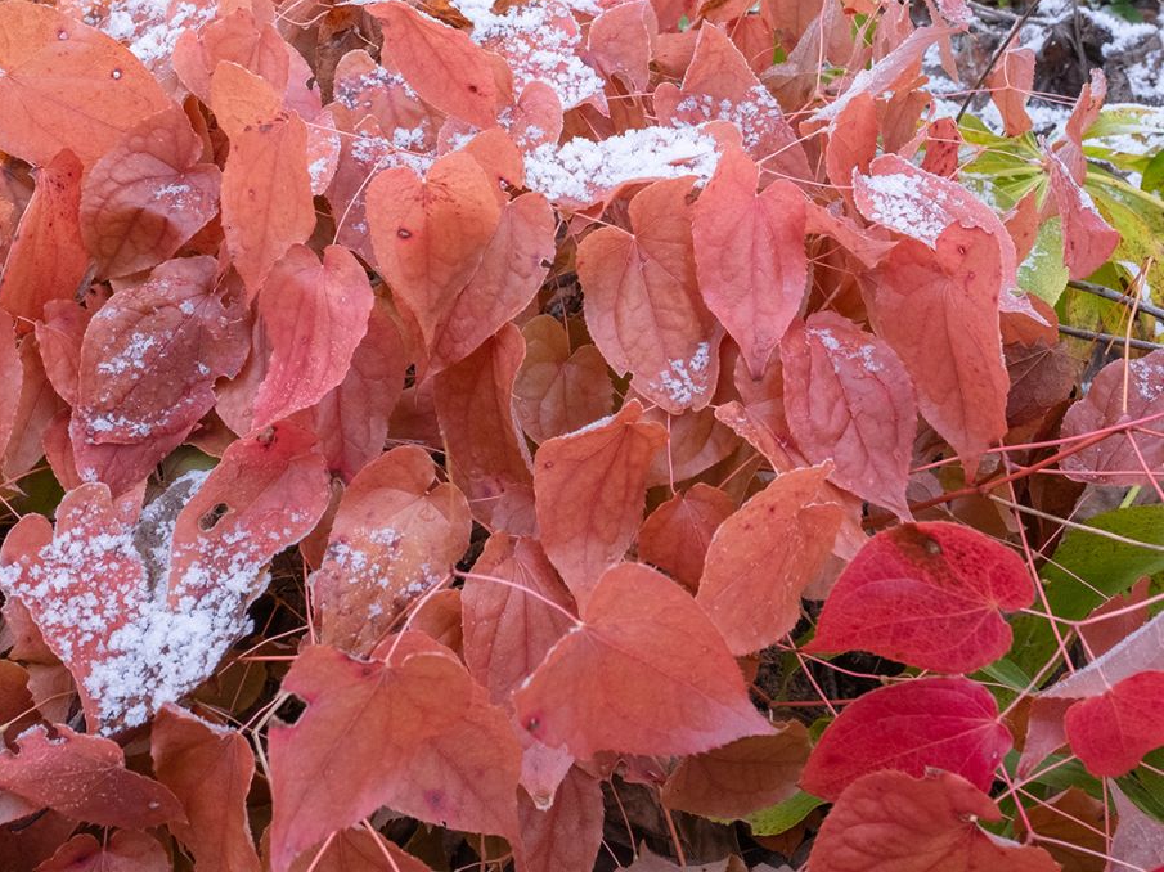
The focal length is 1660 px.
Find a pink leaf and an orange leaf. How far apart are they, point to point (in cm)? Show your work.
Pink leaf: pixel (926, 598), depth ~ 38.2 cm
Orange leaf: pixel (638, 674), depth ~ 35.1 cm
Difference across the image ~ 6.9 cm
Depth difference = 38.2 - 35.1 = 3.1 cm
Straight-line distance = sqrt(difference across the image**2 + depth difference**2) = sqrt(6.9**2 + 3.1**2) = 7.6 cm
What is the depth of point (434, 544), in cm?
40.0
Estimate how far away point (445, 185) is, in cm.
40.3
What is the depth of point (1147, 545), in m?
0.469
